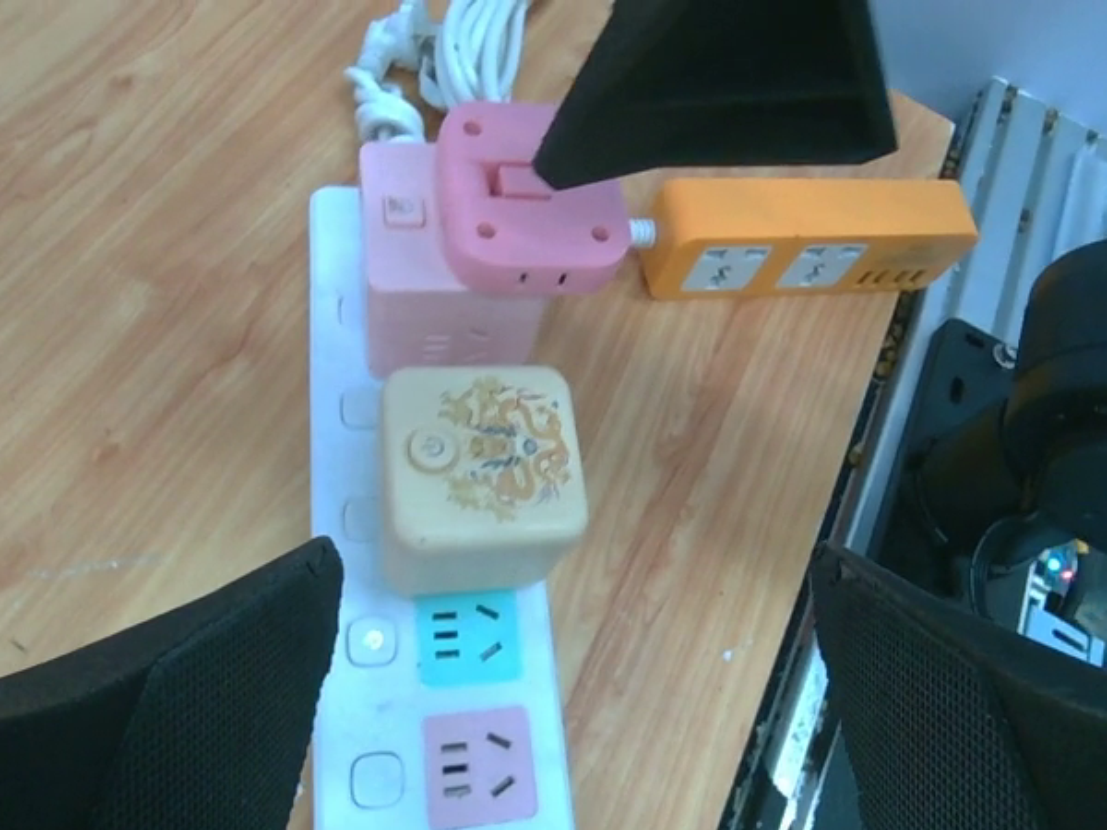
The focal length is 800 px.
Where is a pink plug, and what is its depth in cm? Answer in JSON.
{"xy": [535, 238], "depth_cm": 24.1}
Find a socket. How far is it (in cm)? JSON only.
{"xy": [482, 794], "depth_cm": 24.5}
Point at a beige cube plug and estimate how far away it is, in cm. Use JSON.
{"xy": [482, 462], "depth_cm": 22.5}
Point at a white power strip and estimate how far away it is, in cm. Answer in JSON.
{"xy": [438, 738], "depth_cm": 24.8}
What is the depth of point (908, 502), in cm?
35.1
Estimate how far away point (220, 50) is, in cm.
37.6
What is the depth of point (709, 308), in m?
0.380
